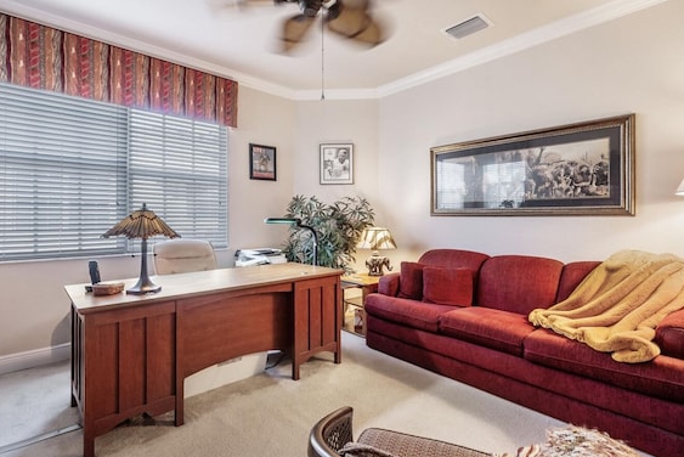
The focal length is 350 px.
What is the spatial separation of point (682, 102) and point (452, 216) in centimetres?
191

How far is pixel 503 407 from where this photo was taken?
89.1 inches

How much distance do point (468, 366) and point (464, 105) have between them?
102 inches

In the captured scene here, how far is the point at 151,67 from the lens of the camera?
135 inches

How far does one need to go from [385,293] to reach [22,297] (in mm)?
3060

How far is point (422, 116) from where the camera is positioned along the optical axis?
408 cm

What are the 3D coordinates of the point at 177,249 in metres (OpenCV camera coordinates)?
(-1.41, 0.19, 2.99)

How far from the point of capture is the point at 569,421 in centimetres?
206

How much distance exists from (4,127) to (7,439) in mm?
2305

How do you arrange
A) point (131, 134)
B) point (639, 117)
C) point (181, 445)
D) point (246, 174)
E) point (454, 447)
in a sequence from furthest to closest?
point (246, 174) > point (131, 134) > point (639, 117) > point (181, 445) > point (454, 447)

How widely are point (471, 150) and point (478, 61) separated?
873 mm

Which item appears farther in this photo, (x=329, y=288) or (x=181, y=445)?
(x=329, y=288)

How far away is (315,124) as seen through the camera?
4627 mm

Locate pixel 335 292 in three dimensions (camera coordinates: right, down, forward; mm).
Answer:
(-52, 539, 2922)

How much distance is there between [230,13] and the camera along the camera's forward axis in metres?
2.83

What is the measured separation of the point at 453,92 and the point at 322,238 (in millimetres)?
2129

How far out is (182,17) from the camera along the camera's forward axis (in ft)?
9.50

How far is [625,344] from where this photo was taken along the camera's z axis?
1.86m

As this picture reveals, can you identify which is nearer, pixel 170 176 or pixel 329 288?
pixel 329 288

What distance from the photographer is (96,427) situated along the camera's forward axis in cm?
174

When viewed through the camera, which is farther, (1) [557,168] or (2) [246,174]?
(2) [246,174]

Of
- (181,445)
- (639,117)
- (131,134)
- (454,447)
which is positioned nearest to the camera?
(454,447)

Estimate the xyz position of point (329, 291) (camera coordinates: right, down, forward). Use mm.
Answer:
(-101, 521, 2883)
